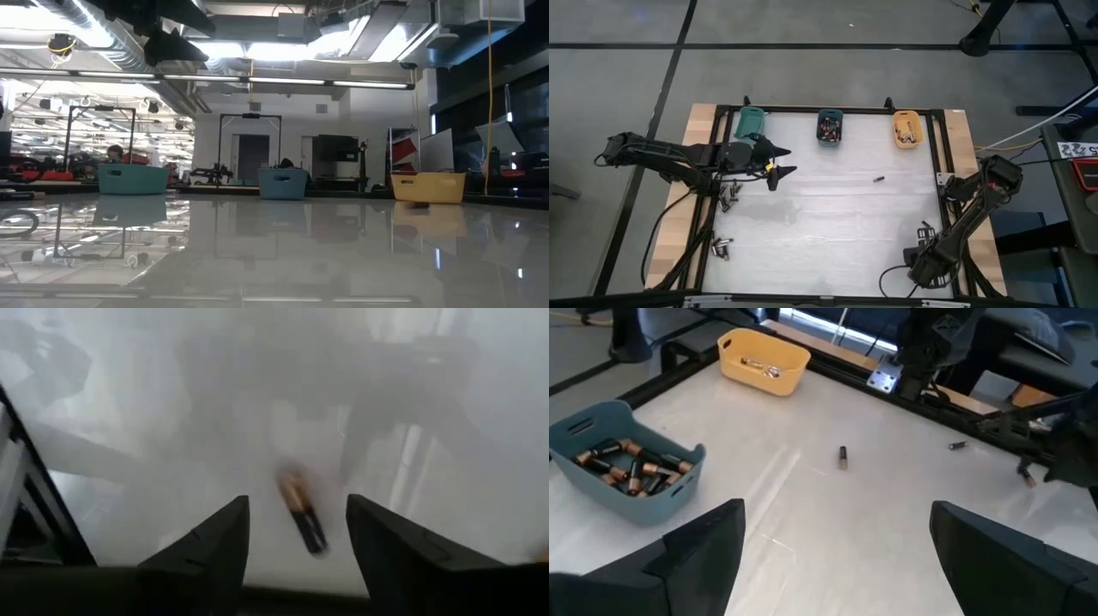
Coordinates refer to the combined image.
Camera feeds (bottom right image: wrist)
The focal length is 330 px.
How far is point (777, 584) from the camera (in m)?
0.338
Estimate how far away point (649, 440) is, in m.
0.406
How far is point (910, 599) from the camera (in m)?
0.357
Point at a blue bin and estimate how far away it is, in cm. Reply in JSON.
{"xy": [623, 465], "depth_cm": 39.9}
